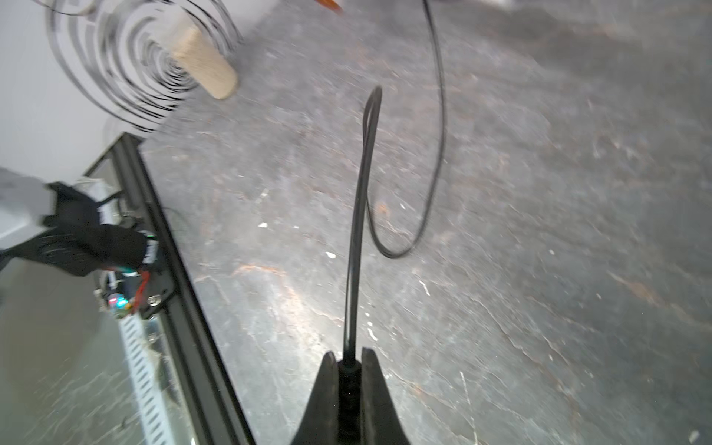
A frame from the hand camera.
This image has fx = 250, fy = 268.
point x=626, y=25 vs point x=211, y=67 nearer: Point x=626, y=25
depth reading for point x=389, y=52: 37.8 cm
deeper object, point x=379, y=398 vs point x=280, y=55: Point x=280, y=55
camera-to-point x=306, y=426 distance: 6.2 cm
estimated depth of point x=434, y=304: 26.0 cm
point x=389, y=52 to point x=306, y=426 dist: 43.3 cm
